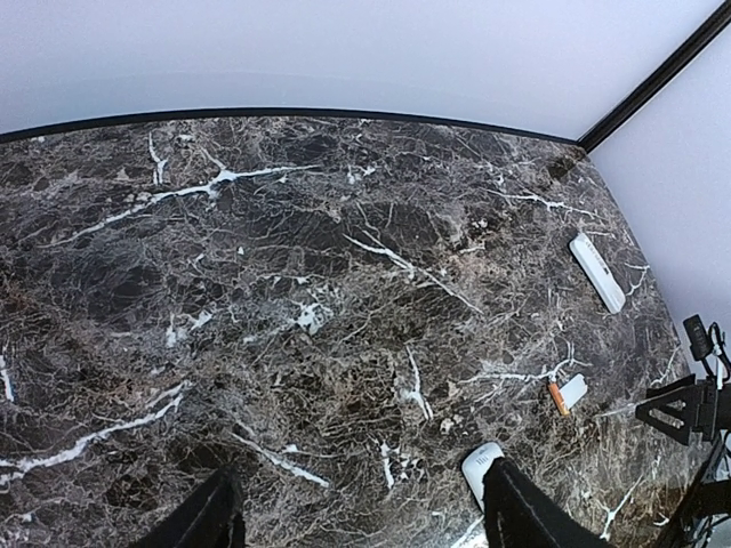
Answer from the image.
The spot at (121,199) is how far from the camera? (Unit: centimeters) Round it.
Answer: 31
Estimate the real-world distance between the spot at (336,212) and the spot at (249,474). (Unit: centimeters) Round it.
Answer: 26
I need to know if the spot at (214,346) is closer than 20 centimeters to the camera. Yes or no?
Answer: No
